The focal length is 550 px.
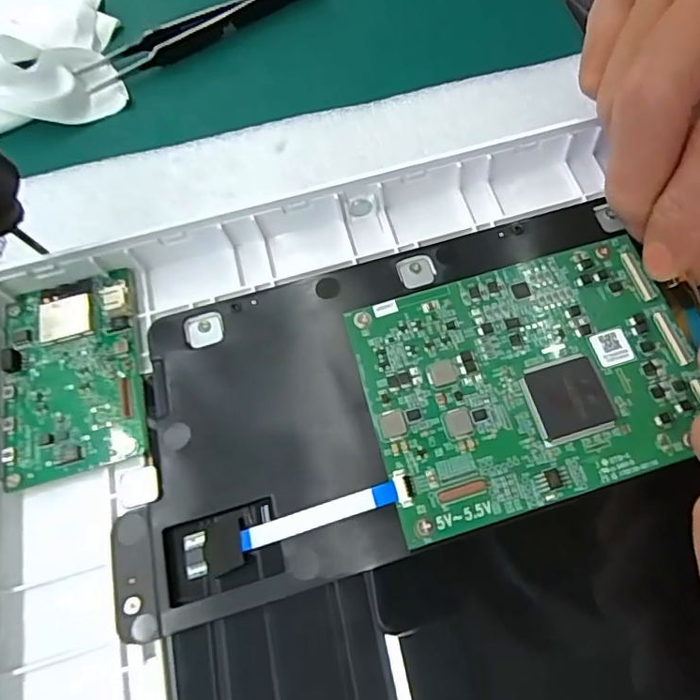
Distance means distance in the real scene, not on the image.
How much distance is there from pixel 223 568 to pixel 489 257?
119 millimetres

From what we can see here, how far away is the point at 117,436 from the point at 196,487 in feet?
0.10

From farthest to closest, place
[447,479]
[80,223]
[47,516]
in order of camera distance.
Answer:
[80,223], [47,516], [447,479]

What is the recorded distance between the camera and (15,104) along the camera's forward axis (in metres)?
0.23

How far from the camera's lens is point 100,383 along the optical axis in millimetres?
175

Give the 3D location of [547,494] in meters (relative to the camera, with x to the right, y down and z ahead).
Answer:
(0.052, 0.038, 0.141)

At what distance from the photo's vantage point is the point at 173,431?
165 millimetres

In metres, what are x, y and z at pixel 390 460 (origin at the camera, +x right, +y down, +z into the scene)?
(0.012, 0.030, 0.150)

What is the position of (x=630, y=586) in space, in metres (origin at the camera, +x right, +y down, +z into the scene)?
(0.086, 0.073, 0.164)

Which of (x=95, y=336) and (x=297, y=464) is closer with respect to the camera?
(x=297, y=464)

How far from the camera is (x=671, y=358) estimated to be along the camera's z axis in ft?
0.49

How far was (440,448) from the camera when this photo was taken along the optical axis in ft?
0.49

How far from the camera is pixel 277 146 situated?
0.21 m

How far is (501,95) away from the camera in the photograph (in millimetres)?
211

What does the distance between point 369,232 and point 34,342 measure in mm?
113

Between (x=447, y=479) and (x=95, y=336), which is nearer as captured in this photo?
(x=447, y=479)

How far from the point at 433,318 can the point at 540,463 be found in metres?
0.05

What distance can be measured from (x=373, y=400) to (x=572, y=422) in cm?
5.6

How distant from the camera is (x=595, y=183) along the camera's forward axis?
0.626 ft

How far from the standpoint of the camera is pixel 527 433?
0.15 m

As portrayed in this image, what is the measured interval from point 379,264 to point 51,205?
126 millimetres

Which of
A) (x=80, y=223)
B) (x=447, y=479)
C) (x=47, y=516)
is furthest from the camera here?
(x=80, y=223)

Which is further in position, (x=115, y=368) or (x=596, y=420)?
(x=115, y=368)
